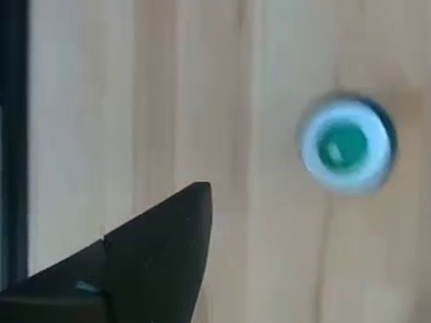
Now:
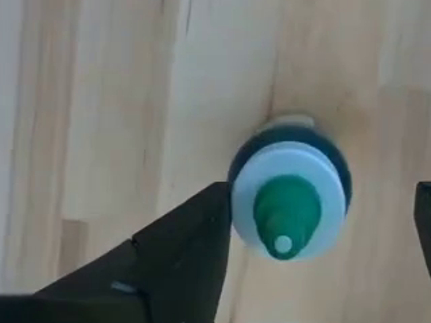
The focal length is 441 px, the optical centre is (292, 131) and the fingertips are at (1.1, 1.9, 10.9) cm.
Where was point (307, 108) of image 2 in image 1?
[367, 93]
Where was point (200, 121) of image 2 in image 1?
[278, 112]
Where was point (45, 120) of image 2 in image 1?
[157, 125]
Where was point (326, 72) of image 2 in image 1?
[381, 60]
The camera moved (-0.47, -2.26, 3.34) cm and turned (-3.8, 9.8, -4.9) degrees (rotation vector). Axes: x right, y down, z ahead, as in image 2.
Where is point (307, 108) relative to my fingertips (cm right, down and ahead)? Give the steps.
Same point in image 1: (367, 93)
Lens distortion: small
Corrected for the turn = (367, 93) rotated by (3.8, -9.8, 4.9) degrees = (295, 67)
Parallax in y = 67 - 108 = -41 px
Pixels from centre = 67 - 131 = -64 px
Depth = (focal length * move down - pixels from centre * move ahead) / parallax = (441 * (-2.26) - (-64) * 3.34) / (-41) = (-996.66 - (-213.76)) / (-41) = -782.9 / (-41) = 19.1 cm
Right of the camera = (x - centre x) * depth / focal length = (307 - 292) * 19.1 / 441 = 0.6 cm
Down from the camera = (y - centre y) * depth / focal length = (108 - 131) * 19.1 / 441 = -1.0 cm
From the fingertips = (right, down, depth) - fingertips = (0.6, -1.0, 19.1) - (1.1, 1.9, 10.9) = (-0.5, -2.9, 8.2) cm
Between the fingers? no
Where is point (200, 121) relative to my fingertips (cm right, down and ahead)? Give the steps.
Same point in image 1: (278, 112)
Lens distortion: small
Corrected for the turn = (278, 112) rotated by (3.8, -9.8, 4.9) degrees = (204, 77)
Parallax in y = 77 - 121 = -44 px
Pixels from centre = 77 - 131 = -54 px
Depth = (focal length * move down - pixels from centre * move ahead) / parallax = (441 * (-2.26) - (-54) * 3.34) / (-44) = (-996.66 - (-180.36)) / (-44) = -816.3 / (-44) = 18.6 cm
Right of the camera = (x - centre x) * depth / focal length = (200 - 292) * 18.6 / 441 = -3.9 cm
Down from the camera = (y - centre y) * depth / focal length = (121 - 131) * 18.6 / 441 = -0.4 cm
From the fingertips = (right, down, depth) - fingertips = (-3.9, -0.4, 18.6) - (1.1, 1.9, 10.9) = (-5.0, -2.3, 7.7) cm
Between the fingers? no
